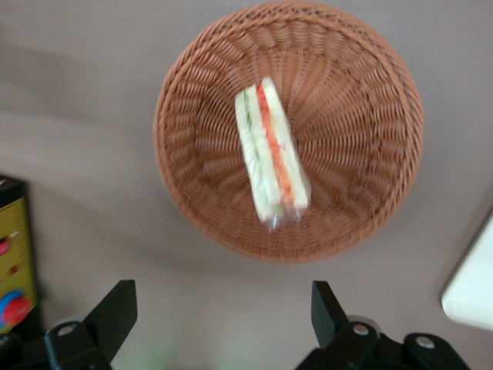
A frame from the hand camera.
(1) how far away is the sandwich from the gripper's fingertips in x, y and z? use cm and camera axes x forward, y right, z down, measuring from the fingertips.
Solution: (13.2, 3.3, -9.0)
